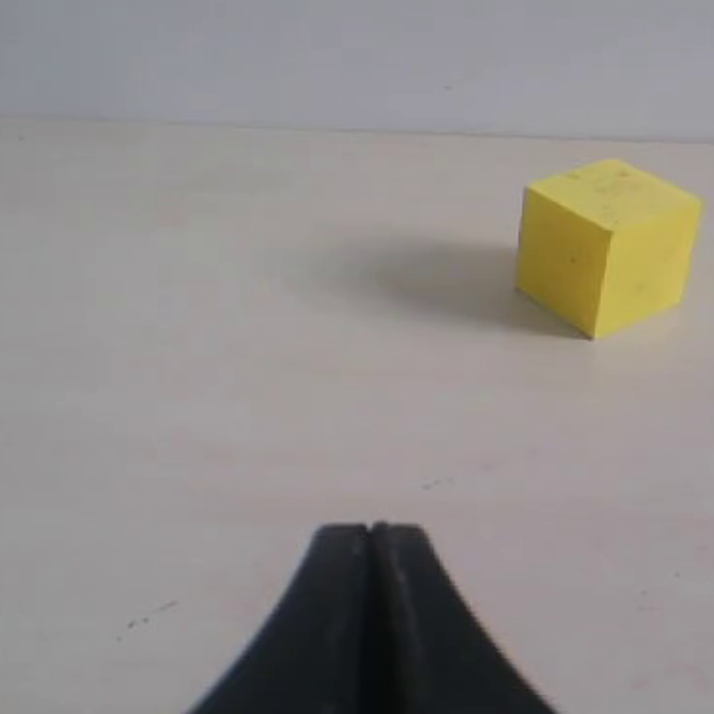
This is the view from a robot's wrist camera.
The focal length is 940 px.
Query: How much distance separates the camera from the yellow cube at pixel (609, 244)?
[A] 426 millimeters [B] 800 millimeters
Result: [A] 426 millimeters
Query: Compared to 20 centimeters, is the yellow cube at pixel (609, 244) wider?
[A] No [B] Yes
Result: [A] No
